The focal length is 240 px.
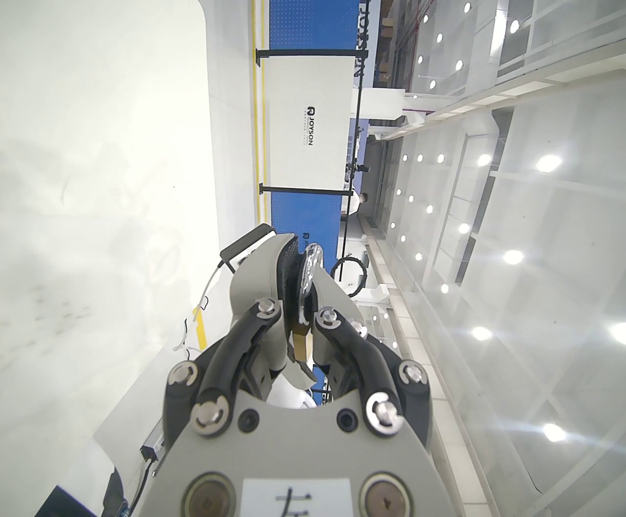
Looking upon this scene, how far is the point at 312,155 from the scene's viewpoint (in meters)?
2.84

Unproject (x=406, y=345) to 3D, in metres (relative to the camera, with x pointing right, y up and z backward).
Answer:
(3.834, -3.249, -8.648)

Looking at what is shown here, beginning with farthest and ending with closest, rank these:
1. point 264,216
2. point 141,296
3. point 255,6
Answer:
point 264,216 > point 255,6 > point 141,296

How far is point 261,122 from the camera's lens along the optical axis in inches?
111.48

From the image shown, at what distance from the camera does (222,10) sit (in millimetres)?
1643

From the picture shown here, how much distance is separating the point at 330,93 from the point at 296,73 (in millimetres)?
440

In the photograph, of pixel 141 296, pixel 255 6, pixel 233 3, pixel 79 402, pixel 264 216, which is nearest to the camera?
pixel 79 402

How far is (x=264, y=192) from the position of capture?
3174 mm

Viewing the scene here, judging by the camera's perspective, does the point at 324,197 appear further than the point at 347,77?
Yes

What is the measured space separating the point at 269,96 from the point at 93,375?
10.273ft

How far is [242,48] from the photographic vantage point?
2063mm

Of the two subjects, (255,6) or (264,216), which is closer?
(255,6)

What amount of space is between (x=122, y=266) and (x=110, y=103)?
0.673ft

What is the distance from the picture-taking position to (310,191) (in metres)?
3.05

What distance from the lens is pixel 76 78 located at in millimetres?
215

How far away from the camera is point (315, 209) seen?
10.357ft

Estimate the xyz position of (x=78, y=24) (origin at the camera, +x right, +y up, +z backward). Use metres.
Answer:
(-0.231, 0.238, -0.201)

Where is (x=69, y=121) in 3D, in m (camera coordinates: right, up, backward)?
(-0.242, 0.141, -0.219)

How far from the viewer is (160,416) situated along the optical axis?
4.559 feet

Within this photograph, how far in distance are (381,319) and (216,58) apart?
372.47 inches

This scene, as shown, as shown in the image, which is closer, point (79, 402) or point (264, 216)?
point (79, 402)

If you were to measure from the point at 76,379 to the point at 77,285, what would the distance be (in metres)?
0.12

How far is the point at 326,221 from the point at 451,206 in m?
7.36
